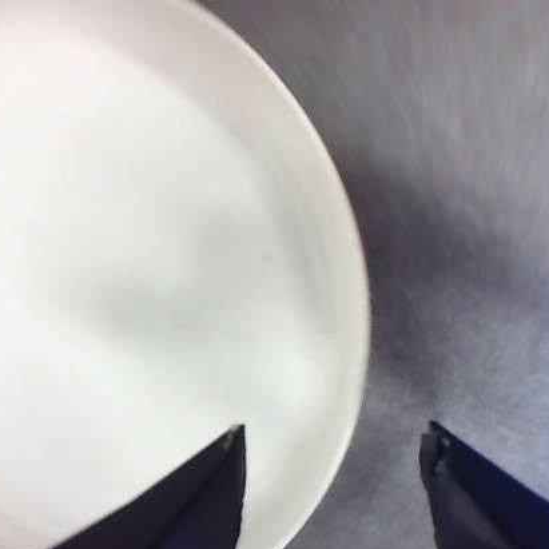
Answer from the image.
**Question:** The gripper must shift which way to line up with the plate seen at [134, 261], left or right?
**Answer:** left

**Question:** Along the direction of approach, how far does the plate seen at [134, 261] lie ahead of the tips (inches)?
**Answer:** 2.9

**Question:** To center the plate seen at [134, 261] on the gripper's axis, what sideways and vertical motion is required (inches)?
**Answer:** left by 2.5, up by 0.9

